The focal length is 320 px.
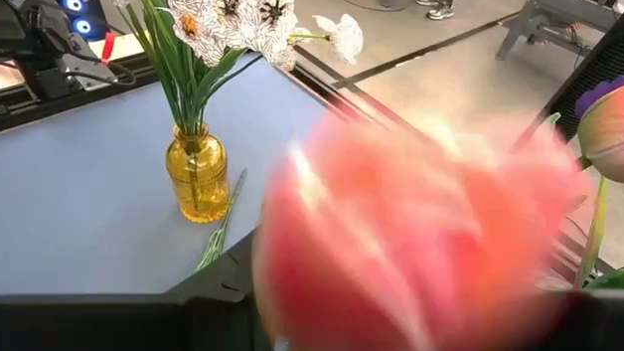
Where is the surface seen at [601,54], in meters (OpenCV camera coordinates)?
(0.856, -0.358, 0.948)

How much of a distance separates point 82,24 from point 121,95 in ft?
5.453

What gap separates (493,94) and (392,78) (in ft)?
2.385

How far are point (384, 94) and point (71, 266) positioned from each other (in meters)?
2.049

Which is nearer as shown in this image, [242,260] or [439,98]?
[242,260]

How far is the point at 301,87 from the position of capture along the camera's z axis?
61.4 cm

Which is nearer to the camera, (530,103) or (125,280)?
(125,280)

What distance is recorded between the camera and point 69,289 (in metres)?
0.335

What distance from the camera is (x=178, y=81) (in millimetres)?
250

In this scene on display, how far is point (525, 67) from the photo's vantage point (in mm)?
2629

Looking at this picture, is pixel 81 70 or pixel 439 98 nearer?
pixel 81 70

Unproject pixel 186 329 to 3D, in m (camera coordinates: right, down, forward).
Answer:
(-0.015, 0.018, 0.037)

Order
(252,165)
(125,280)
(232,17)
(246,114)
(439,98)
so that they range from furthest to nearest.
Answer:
(439,98)
(246,114)
(252,165)
(125,280)
(232,17)

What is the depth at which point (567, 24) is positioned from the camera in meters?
2.569

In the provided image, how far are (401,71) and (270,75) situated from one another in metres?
1.985

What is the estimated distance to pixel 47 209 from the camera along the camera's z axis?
1.283 feet

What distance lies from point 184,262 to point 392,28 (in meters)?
2.949

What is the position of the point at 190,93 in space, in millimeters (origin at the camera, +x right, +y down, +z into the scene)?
(-97, -65, 256)

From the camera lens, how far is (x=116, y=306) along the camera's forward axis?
0.035m

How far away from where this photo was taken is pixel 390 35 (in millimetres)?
2734

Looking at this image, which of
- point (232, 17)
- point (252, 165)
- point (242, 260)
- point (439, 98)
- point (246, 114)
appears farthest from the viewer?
point (439, 98)

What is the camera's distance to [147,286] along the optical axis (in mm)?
346

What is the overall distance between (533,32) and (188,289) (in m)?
3.477
